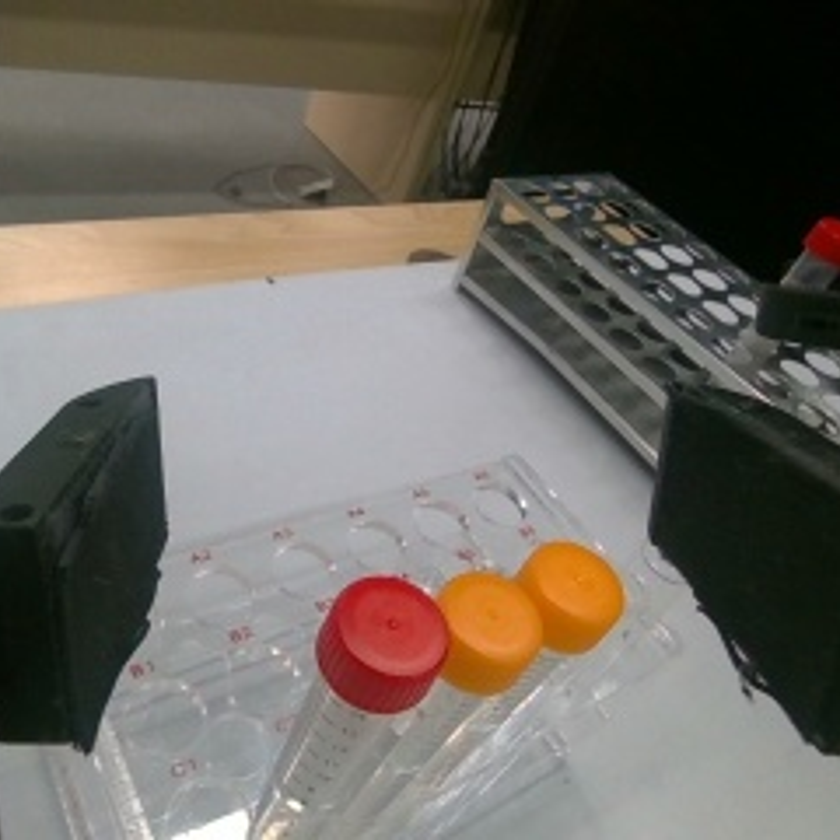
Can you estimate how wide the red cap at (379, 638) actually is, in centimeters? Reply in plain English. The real width of the red cap at (379, 638) is roughly 2 centimeters.
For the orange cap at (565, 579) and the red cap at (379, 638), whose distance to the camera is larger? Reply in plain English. Of the orange cap at (565, 579) and the red cap at (379, 638), the one with the larger depth is the orange cap.
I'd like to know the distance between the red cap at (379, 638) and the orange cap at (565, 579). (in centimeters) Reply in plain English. The estimated distance from the orange cap at (565, 579) to the red cap at (379, 638) is 5 centimeters.
